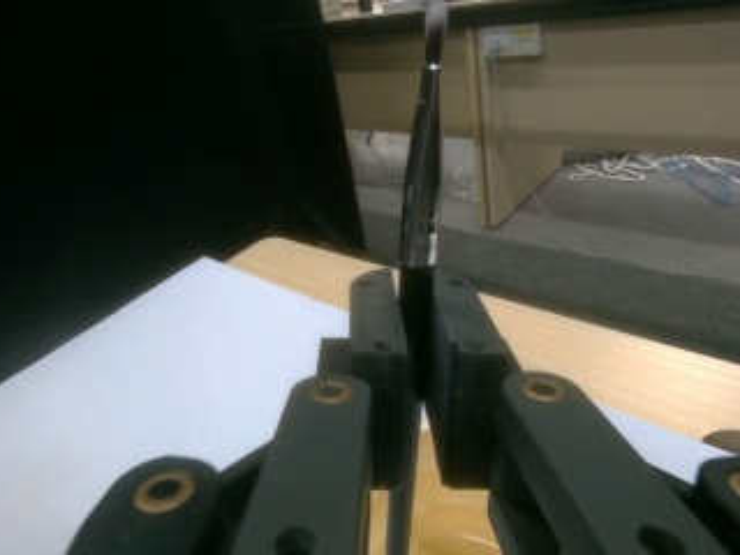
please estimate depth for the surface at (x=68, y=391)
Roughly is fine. 44 centimetres
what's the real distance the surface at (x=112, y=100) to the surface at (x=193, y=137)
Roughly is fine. 20 centimetres
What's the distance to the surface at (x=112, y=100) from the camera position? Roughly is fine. 91 centimetres
